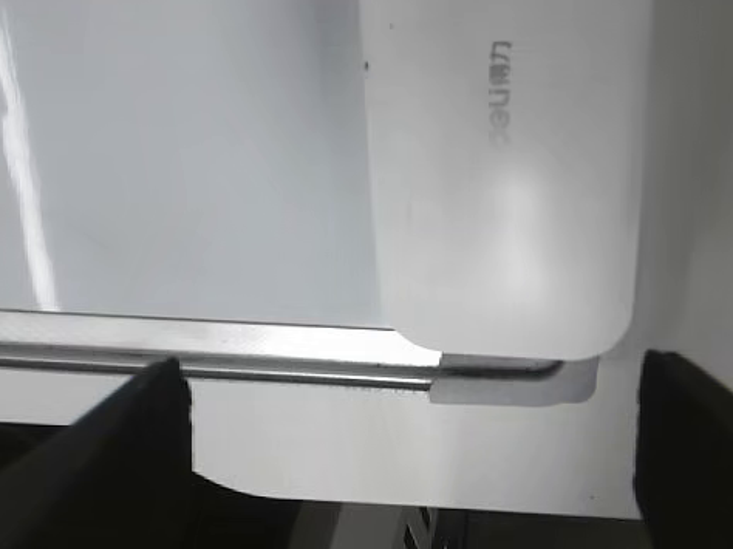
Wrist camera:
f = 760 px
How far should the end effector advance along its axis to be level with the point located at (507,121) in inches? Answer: 2.6 inches.
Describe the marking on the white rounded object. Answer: It has grey brand lettering reading "deli 得力", turned sideways and partly washed out.
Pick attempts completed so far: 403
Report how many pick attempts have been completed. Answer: 403 pick attempts have been completed.
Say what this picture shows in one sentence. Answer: It is a close view of a white rounded object lying on the corner of a metal-edged grey panel, with dark gripper fingers at the sides.
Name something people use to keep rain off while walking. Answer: An umbrella
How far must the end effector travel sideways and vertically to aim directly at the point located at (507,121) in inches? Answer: 0.9 inches right and 1.1 inches up.
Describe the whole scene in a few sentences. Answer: A white object with rounded corners lies over the edge of a smooth, pale grey panel with a shiny metal border. The panel rests on a white surface, and dark, blurry gripper fingers show at the lower left and right. Below the edge of the white surface, the area is mostly dark.
